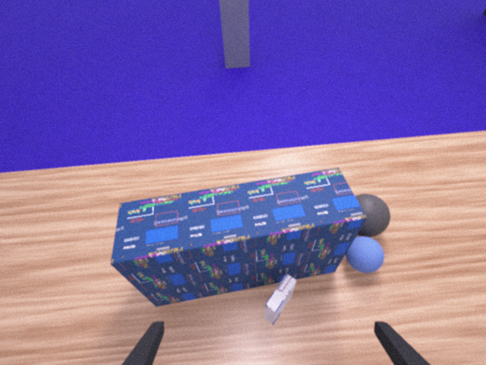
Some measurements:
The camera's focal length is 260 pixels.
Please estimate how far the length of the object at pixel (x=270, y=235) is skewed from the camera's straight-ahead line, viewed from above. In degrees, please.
83
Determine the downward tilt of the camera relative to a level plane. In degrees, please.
50
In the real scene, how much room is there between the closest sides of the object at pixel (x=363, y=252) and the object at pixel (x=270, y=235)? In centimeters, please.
1.4
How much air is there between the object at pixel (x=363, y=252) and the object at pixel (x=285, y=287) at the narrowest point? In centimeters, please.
7.9
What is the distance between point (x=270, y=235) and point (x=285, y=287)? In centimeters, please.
7.6
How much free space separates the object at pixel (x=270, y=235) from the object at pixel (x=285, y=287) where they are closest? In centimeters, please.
0.9
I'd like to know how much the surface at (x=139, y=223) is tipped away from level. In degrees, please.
0
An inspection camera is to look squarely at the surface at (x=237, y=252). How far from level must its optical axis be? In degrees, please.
0
